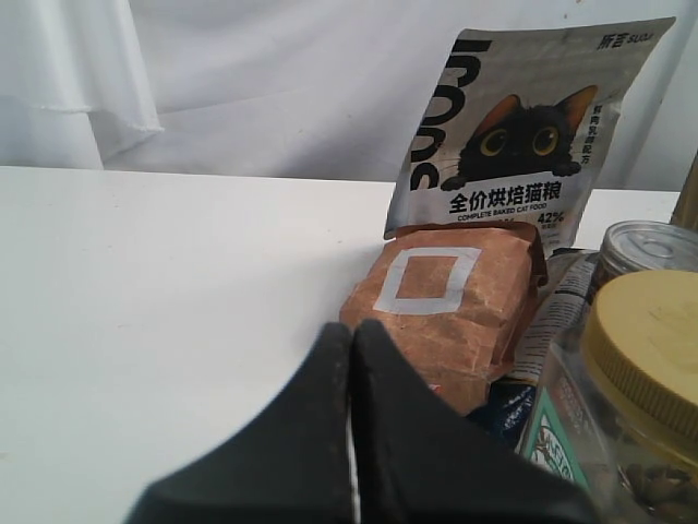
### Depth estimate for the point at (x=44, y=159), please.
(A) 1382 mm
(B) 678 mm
B

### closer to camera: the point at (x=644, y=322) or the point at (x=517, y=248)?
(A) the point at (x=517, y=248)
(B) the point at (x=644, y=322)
B

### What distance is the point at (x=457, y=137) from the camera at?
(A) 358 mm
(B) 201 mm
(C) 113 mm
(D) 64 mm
A

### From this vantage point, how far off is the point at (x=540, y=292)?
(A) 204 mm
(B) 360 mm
B

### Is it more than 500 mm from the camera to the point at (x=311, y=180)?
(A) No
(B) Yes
B

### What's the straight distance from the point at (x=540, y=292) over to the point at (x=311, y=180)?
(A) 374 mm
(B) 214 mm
A

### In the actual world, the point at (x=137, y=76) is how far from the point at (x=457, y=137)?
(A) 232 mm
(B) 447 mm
B

